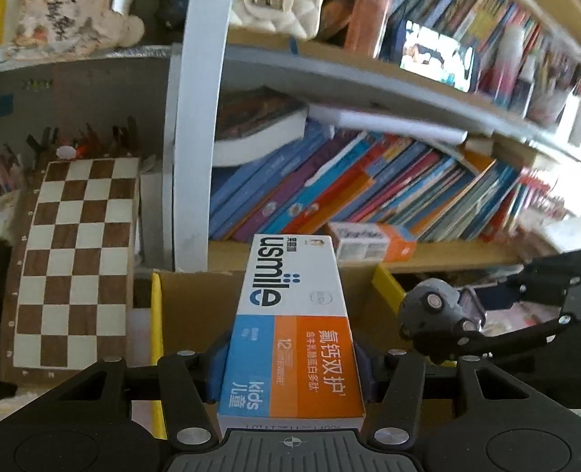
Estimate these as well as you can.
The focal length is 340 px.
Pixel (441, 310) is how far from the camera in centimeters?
20
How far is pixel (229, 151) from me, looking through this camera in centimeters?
38
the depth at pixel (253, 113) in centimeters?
42
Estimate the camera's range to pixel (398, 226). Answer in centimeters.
56
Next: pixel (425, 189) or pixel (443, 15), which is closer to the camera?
pixel (443, 15)
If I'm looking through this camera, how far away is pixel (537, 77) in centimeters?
45
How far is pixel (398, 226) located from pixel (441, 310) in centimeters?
38
